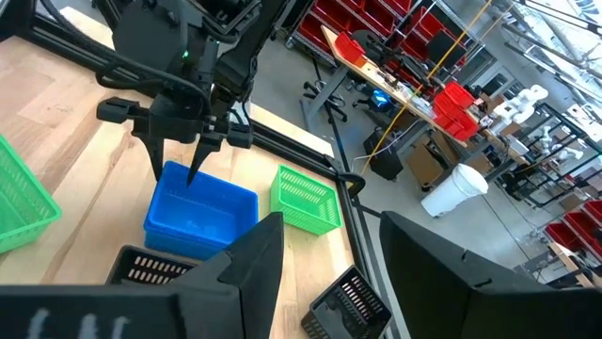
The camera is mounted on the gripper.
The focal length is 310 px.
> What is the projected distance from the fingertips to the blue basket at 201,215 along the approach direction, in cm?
~33.4 centimetres
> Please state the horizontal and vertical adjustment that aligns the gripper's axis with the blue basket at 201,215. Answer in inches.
left: 6.5 inches, then down: 7.1 inches
